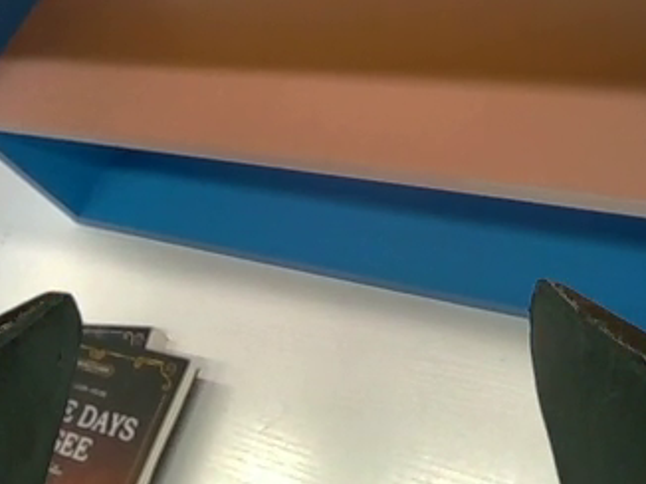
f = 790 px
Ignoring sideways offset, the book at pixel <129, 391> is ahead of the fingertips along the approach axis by 5.6 inches.
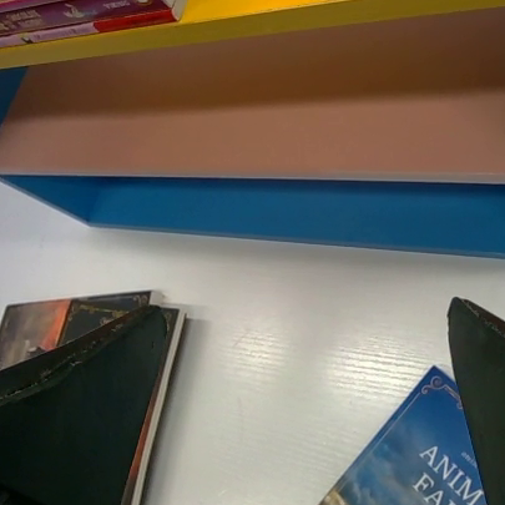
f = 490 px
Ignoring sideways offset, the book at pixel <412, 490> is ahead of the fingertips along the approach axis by 0.4 inches.
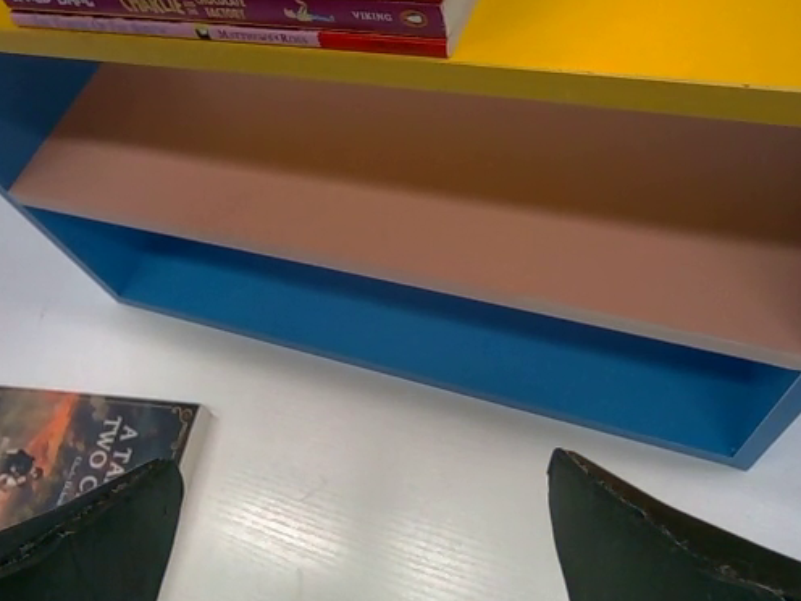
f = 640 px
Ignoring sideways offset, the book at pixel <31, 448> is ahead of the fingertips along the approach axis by 7.7 inches.
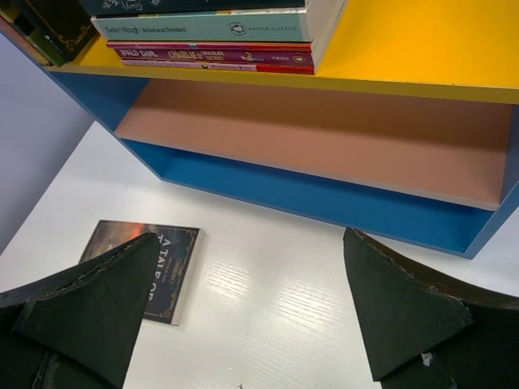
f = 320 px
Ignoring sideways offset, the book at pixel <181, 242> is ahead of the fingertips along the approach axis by 7.2 inches.
